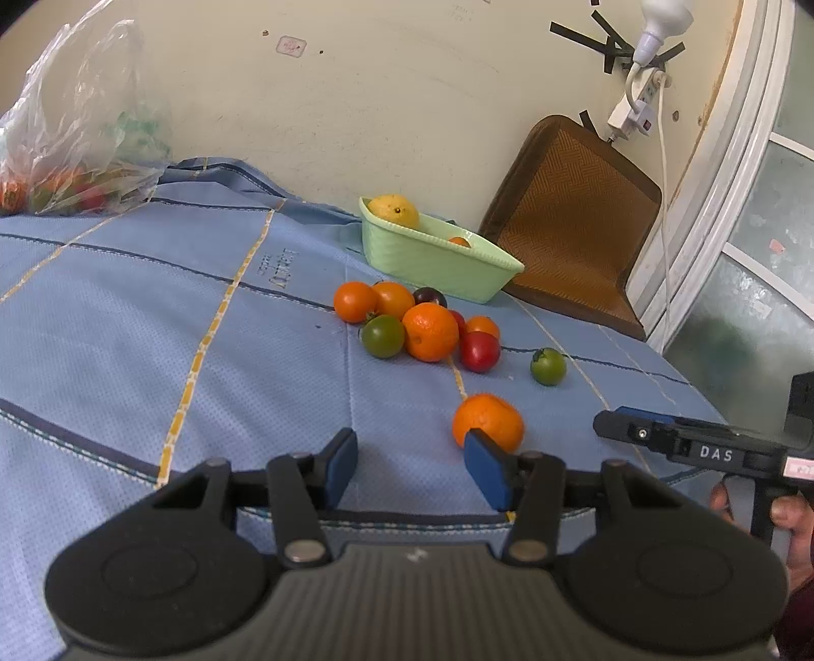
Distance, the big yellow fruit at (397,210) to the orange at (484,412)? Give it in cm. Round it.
roughly 30 centimetres

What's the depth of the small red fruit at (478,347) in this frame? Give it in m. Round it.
Approximately 0.25 metres.

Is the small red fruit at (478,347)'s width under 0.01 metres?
no

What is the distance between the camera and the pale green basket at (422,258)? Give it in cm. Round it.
The pale green basket at (422,258) sits about 34 centimetres away.

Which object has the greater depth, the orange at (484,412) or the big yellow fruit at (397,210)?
The big yellow fruit, it's more distant.

